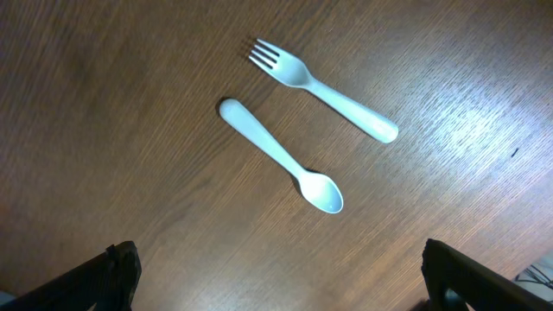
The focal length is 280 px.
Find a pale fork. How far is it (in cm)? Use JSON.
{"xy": [285, 67], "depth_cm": 25.1}
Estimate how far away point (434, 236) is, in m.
0.325
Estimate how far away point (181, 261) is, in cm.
32.9
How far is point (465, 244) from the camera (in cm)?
33.0
